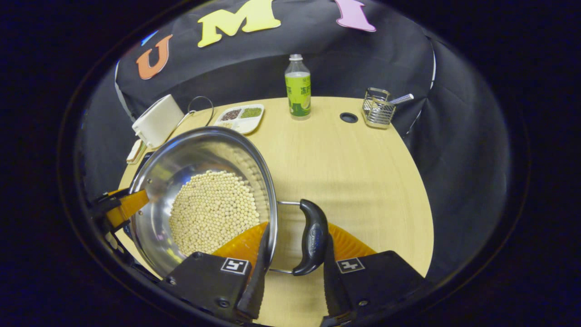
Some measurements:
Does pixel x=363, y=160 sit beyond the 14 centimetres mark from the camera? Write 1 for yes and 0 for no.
1
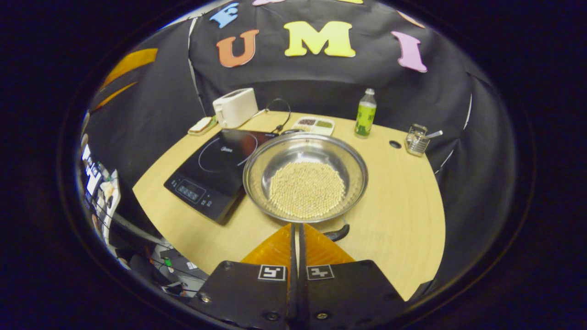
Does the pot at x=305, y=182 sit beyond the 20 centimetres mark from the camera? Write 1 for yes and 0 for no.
1
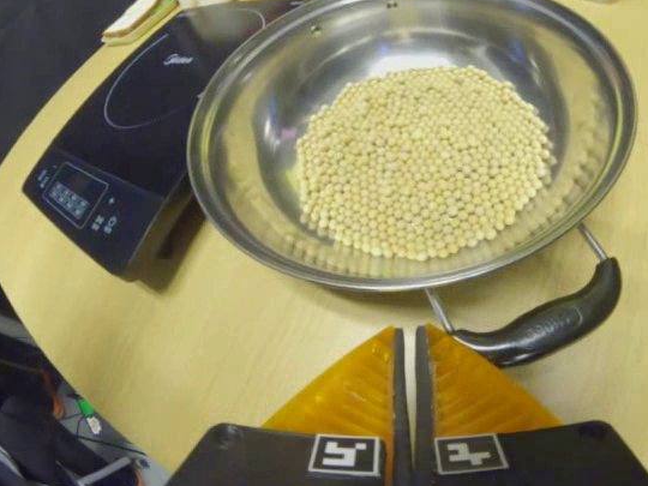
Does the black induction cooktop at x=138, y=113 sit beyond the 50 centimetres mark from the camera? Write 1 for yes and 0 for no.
0
